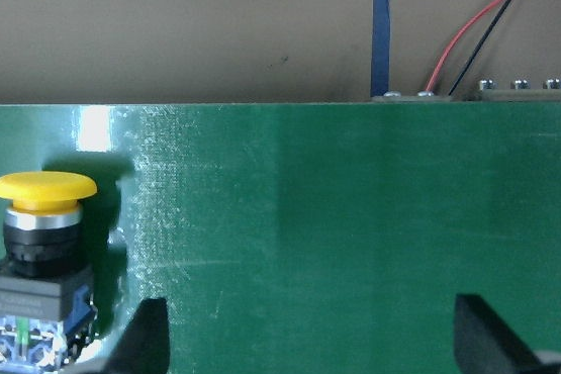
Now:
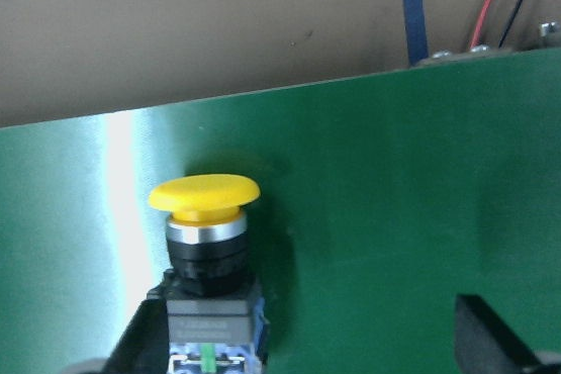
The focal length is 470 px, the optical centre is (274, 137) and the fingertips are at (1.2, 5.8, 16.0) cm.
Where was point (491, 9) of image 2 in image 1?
[448, 60]
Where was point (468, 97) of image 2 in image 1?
[409, 134]
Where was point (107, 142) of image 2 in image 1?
[80, 131]
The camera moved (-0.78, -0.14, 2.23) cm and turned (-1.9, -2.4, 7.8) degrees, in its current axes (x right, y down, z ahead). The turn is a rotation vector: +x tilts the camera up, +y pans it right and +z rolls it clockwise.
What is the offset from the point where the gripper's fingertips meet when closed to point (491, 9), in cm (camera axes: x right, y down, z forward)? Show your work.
Same point in image 1: (448, 60)
Lens distortion: small
With the camera's turn undone = (448, 60) rotated by (1.9, 2.4, -7.8) degrees = (458, 18)
Shift in x = 458 - 491 = -33 px
Pixels from centre = 458 - 274 = 184 px
Depth = (focal length * move right - pixels from centre * move ahead) / shift = (470 * (-0.78) - 184 * 2.23) / (-33) = (-366.6 - 410.32) / (-33) = -776.92 / (-33) = 23.5 cm
Right of the camera = (x - centre x) * depth / focal length = (491 - 274) * 23.5 / 470 = 10.8 cm
Down from the camera = (y - centre y) * depth / focal length = (9 - 137) * 23.5 / 470 = -6.4 cm
From the fingertips = (right, down, depth) - fingertips = (10.8, -6.4, 23.5) - (1.2, 5.8, 16.0) = (9.6, -12.2, 7.5) cm
Would closing now pinch that exact spot? no
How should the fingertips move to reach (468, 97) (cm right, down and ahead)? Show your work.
Same point in image 1: (409, 134)
Lens distortion: small
With the camera's turn undone = (409, 134) rotated by (1.9, 2.4, -7.8) degrees = (428, 98)
Shift in x = 428 - 468 = -40 px
Pixels from centre = 428 - 274 = 154 px
Depth = (focal length * move right - pixels from centre * move ahead) / shift = (470 * (-0.78) - 154 * 2.23) / (-40) = (-366.6 - 343.42) / (-40) = -710.02 / (-40) = 17.8 cm
Right of the camera = (x - centre x) * depth / focal length = (468 - 274) * 17.8 / 470 = 7.3 cm
Down from the camera = (y - centre y) * depth / focal length = (97 - 137) * 17.8 / 470 = -1.5 cm
From the fingertips = (right, down, depth) - fingertips = (7.3, -1.5, 17.8) - (1.2, 5.8, 16.0) = (6.1, -7.3, 1.8) cm
Would closing now pinch that exact spot? no
